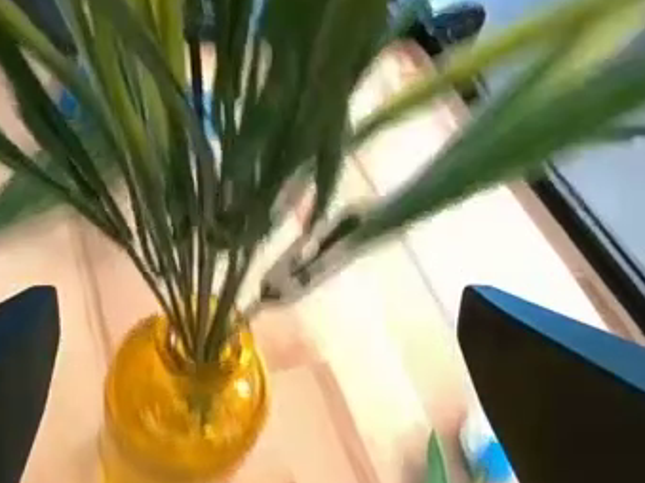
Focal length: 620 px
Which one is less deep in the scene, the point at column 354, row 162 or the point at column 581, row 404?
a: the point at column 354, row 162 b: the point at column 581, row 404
b: the point at column 581, row 404

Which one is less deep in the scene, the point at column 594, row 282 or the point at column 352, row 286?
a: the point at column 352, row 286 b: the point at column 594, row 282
a: the point at column 352, row 286

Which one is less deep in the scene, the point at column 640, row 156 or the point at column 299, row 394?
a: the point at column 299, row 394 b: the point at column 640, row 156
a: the point at column 299, row 394

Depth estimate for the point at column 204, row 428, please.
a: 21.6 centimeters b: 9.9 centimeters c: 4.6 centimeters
a: 21.6 centimeters

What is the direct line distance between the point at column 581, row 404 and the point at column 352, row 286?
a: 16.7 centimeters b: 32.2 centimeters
b: 32.2 centimeters

